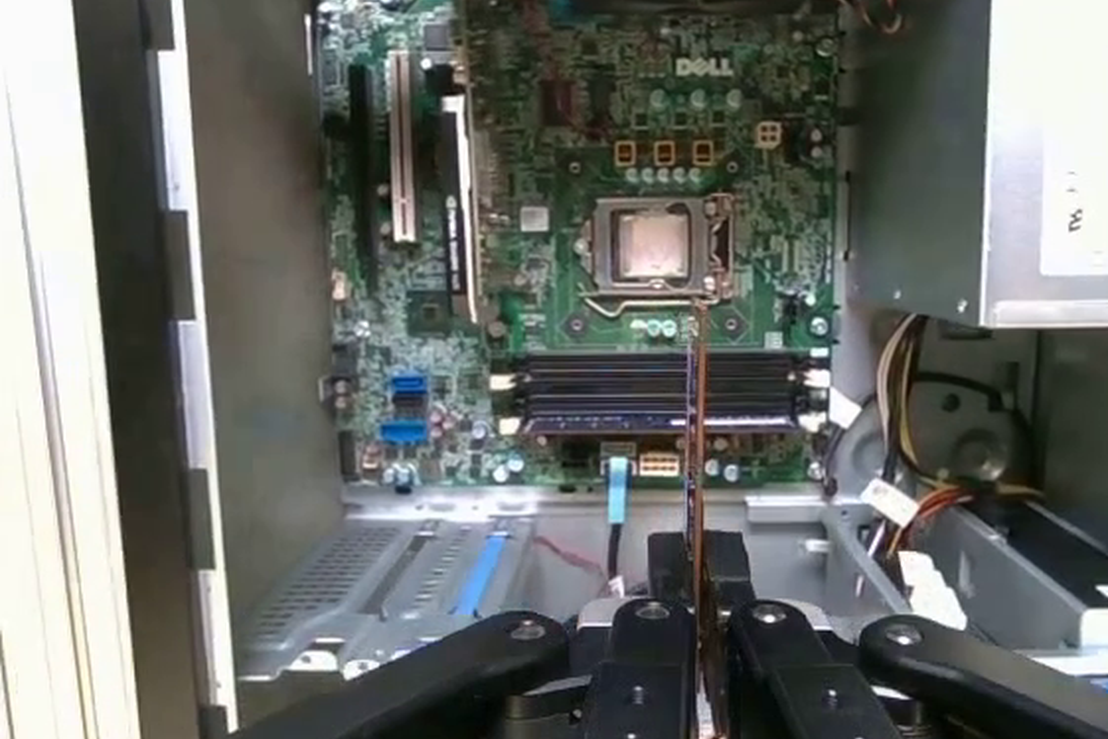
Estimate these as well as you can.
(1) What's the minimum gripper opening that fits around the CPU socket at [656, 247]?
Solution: 47 mm
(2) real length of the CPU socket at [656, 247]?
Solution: 70 mm
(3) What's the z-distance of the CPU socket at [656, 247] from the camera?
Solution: 372 mm
